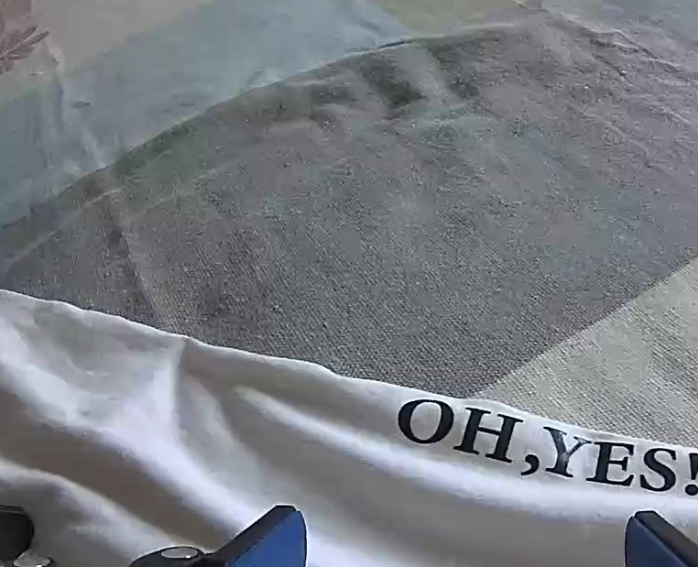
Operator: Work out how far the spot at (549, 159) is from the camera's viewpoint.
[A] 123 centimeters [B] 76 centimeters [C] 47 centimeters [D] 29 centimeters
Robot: D
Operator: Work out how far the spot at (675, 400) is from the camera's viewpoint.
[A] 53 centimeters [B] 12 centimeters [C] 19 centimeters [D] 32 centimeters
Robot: C
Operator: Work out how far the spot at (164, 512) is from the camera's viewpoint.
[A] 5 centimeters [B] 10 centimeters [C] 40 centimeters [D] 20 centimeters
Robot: D
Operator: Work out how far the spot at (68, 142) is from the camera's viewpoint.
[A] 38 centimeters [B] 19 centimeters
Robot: A
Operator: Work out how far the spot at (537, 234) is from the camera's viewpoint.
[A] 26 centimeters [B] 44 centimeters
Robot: A
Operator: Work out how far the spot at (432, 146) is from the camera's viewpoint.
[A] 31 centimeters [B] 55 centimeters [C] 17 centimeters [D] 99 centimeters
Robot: A
